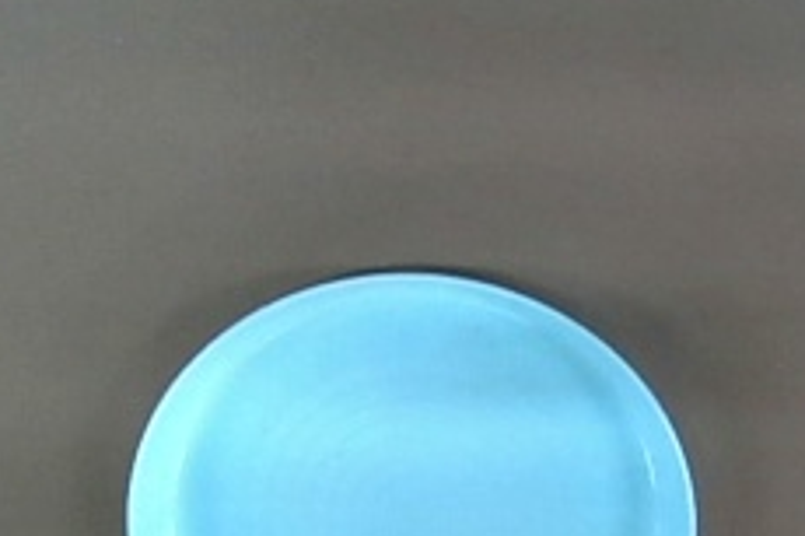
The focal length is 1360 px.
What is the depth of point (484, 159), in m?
0.423
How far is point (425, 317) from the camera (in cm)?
43.8
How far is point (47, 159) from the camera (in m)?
0.417
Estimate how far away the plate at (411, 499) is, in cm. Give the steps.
Physical span ~ 18.8 cm
Edge pixels: (127, 521), (694, 521)
Apparent span = 694 - 127 = 567 px
Depth = focal length * physical span / apparent span = 1360 * 18.8 / 567 = 45.1 cm
